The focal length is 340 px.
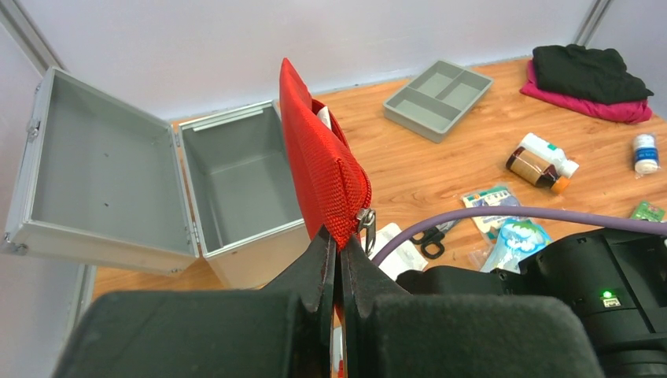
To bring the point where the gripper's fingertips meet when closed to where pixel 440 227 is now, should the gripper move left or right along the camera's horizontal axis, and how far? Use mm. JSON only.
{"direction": "right", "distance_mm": 161}

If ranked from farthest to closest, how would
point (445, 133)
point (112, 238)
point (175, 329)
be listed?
point (445, 133) → point (112, 238) → point (175, 329)

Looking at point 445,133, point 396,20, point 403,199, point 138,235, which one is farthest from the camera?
point 396,20

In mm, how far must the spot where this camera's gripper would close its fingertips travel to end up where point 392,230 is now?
398

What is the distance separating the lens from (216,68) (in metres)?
0.691

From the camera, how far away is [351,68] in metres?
0.781

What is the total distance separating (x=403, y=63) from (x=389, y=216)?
43.3cm

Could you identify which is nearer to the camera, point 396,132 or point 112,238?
point 112,238

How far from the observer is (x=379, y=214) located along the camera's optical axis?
0.561 meters

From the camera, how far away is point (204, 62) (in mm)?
675

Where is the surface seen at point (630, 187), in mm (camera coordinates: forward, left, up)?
(590, -512, 8)

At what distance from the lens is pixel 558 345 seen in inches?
1.23

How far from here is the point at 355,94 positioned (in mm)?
769

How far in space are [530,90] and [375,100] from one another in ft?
1.145

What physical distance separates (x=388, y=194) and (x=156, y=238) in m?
0.359

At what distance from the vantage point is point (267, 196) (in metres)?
0.580

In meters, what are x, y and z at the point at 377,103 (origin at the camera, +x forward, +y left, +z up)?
(0.748, -0.083, 0.196)

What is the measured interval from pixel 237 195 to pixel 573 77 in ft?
2.410

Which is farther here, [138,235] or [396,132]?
[396,132]

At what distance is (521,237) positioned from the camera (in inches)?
19.27

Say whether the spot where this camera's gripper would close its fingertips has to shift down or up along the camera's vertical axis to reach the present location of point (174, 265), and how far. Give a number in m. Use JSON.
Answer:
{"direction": "down", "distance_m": 0.062}

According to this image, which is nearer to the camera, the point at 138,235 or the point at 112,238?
the point at 112,238

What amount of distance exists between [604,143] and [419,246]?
0.460m

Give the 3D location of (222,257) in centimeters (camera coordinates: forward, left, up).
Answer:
(39.4, 13.7, -7.5)

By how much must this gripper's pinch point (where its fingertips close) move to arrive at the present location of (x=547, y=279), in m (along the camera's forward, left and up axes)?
(0.071, -0.137, -0.039)

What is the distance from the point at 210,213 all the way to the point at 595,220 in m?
0.485

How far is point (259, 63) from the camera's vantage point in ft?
2.325
